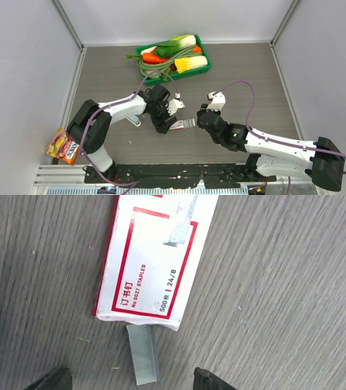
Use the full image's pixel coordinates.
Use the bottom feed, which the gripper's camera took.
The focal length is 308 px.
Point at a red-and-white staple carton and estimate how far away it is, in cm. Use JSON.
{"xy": [159, 241], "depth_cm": 12.1}
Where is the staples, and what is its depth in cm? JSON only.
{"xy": [144, 352], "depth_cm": 15.5}
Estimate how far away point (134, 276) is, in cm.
12.6
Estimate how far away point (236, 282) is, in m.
0.15
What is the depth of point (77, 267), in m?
0.13
